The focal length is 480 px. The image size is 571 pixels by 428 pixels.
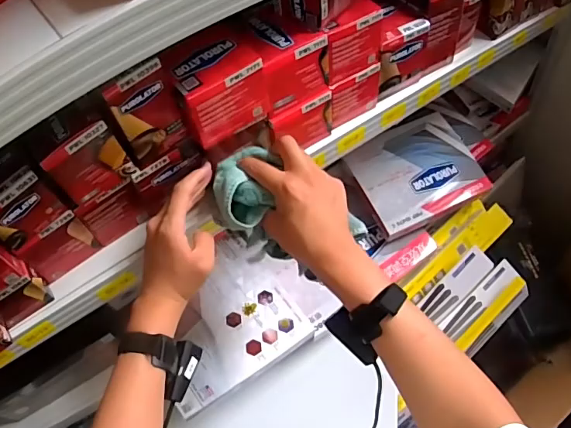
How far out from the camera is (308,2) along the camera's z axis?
0.456 meters

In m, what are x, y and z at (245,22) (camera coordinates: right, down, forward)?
(-0.034, -0.206, 0.485)

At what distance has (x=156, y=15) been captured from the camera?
1.061 feet

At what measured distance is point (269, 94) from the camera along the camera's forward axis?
49.2cm

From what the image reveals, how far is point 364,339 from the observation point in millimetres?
468

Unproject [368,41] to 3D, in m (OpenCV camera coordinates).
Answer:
(0.105, -0.198, 0.525)

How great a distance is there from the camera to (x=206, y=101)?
0.442 meters

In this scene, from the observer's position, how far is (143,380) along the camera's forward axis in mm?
421

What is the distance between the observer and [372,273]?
0.475 metres

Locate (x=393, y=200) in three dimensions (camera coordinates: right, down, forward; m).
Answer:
(0.196, -0.028, 0.849)

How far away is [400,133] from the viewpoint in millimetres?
929

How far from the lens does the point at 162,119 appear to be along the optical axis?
0.489 m
